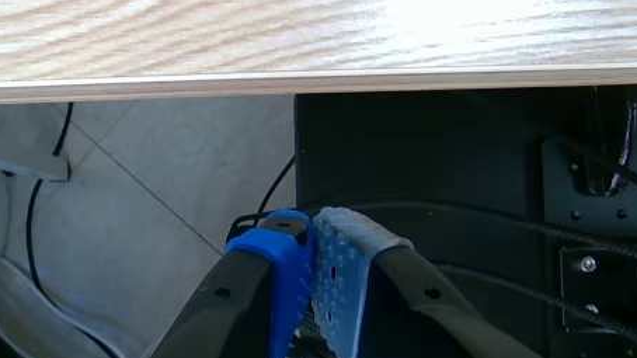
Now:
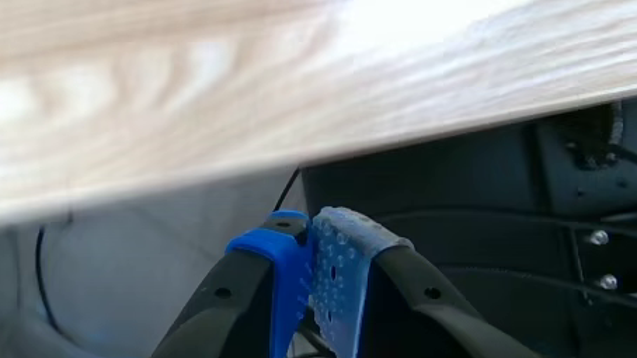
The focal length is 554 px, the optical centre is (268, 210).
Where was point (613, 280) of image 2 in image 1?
[595, 309]
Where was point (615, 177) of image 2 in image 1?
[614, 207]
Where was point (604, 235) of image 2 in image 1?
[592, 262]
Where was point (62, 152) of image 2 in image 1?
[14, 37]
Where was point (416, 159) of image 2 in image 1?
[412, 156]
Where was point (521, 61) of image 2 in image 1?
[513, 18]
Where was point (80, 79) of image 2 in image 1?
out of view
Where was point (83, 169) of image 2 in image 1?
[33, 58]
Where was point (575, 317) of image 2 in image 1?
[549, 343]
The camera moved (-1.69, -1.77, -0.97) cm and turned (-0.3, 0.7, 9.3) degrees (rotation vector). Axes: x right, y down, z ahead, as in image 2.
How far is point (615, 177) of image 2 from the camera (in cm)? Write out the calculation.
In image 1: (614, 207)
Lens distortion: small
Corrected for the turn = (614, 207) rotated by (0.3, -0.7, -9.3) degrees = (600, 149)
Disparity in y = 149 - 177 = -28 px
Pixels from centre = 149 - 210 = -61 px
Depth = (focal length * move down - pixels from centre * move ahead) / disparity = (554 * (-1.77) - (-61) * (-0.97)) / (-28) = (-980.58 - 59.17) / (-28) = -1039.75 / (-28) = 37.1 cm
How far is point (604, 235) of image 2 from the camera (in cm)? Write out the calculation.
In image 1: (592, 262)
Lens distortion: small
Corrected for the turn = (592, 262) rotated by (0.3, -0.7, -9.3) degrees = (587, 207)
Disparity in y = 207 - 235 = -28 px
Pixels from centre = 207 - 210 = -3 px
Depth = (focal length * move down - pixels from centre * move ahead) / disparity = (554 * (-1.77) - (-3) * (-0.97)) / (-28) = (-980.58 - 2.91) / (-28) = -983.49 / (-28) = 35.1 cm
